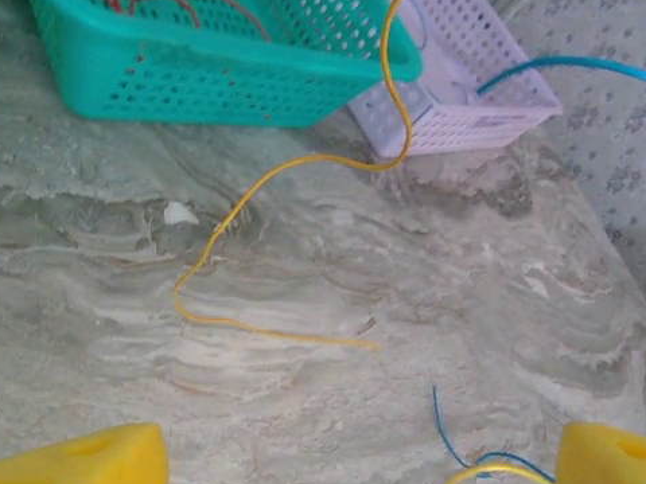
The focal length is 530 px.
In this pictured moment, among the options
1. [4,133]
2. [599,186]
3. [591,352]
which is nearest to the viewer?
[4,133]

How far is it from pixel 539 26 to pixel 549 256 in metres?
0.46

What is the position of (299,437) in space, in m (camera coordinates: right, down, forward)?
(-0.013, 0.113, 0.302)

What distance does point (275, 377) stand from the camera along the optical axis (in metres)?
0.31

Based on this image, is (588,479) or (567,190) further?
(567,190)

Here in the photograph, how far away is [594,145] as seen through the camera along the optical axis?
76.8 centimetres

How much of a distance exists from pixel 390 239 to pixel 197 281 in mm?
177

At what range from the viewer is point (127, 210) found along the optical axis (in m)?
0.32

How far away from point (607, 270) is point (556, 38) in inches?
15.67

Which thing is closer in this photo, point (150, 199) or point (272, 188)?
point (150, 199)

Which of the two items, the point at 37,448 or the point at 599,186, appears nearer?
the point at 37,448

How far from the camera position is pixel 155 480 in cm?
9.1

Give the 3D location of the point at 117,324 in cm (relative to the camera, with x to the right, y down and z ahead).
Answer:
(-10.8, 4.4, 28.2)

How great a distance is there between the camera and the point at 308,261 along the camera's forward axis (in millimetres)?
376

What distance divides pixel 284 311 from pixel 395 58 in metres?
0.21

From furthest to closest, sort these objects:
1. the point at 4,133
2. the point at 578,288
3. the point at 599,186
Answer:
the point at 599,186 > the point at 578,288 > the point at 4,133

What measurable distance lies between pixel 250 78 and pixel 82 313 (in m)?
0.17

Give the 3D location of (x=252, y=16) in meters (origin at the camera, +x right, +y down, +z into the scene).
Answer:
(-0.062, -0.200, 0.476)

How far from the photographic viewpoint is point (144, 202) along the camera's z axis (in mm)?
331

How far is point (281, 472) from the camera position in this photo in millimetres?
286

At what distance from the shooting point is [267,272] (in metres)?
0.35

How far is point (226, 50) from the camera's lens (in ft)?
0.91

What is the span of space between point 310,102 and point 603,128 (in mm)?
560
